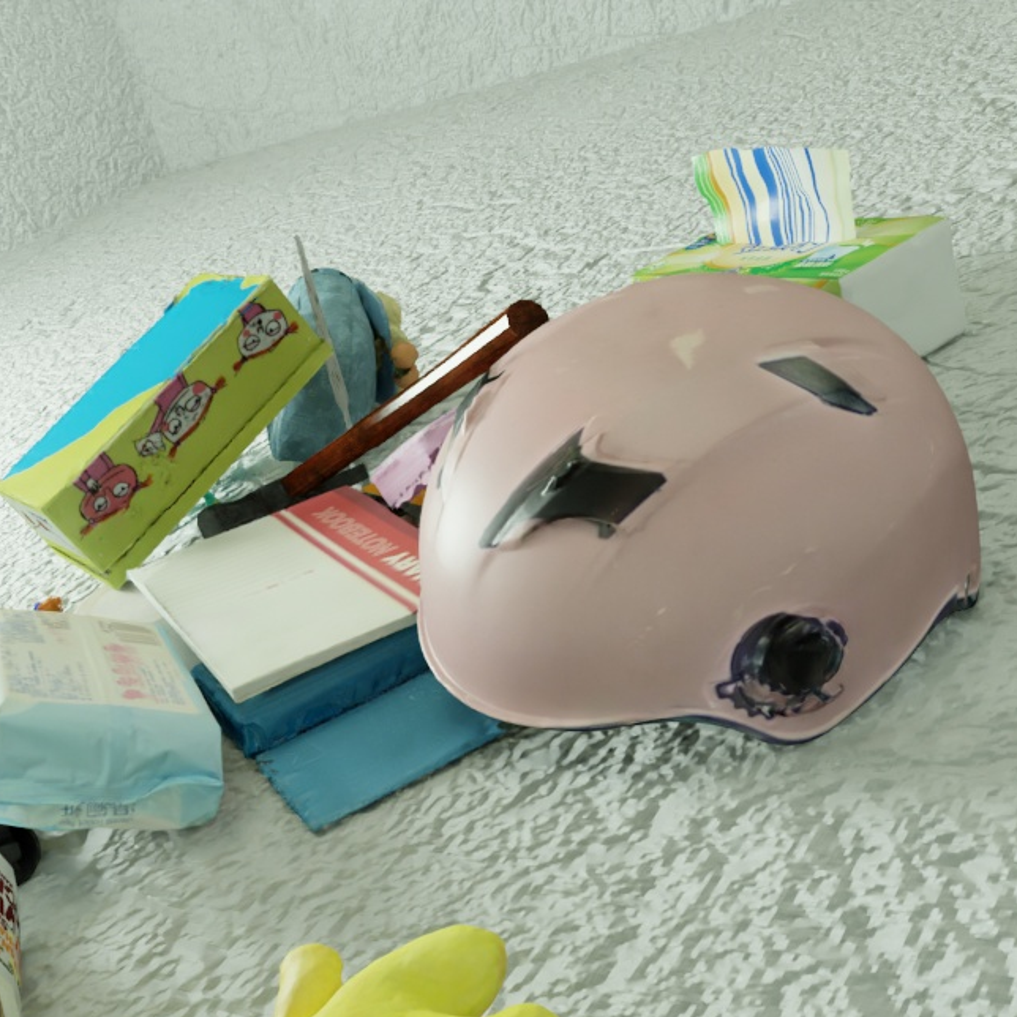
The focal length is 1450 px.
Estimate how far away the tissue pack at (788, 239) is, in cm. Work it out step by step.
Edge pixels: (664, 255), (960, 333)
Real span across the view ≈ 19.9 cm
Span in pixels = √((960 − 664)² + (333 − 255)²) = 306 px
Distance from the camera = focal length × real span ÷ span in pixels = 1450 × 19.9 ÷ 306 = 94.3 cm
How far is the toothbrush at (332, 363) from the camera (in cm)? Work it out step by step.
Edge pixels: (302, 238), (300, 492)
Real span across the view ≈ 17.7 cm
Span in pixels = √((302 − 300)² + (492 − 238)²) = 254 px
Distance from the camera = focal length × real span ÷ span in pixels = 1450 × 17.7 ÷ 254 = 101.0 cm
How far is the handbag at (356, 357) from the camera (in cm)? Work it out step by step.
Edge pixels: (331, 267), (301, 463)
Real span across the view ≈ 15.4 cm
Span in pixels = √((331 − 301)² + (463 − 267)²) = 198 px
Distance from the camera = focal length × real span ÷ span in pixels = 1450 × 15.4 ÷ 198 = 112.8 cm
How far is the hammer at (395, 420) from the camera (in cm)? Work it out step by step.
Edge pixels: (206, 538), (544, 311)
Real span across the view ≈ 25.3 cm
Span in pixels = √((544 − 206)² + (538 − 311)²) = 407 px
Distance from the camera = focal length × real span ÷ span in pixels = 1450 × 25.3 ÷ 407 = 90.1 cm
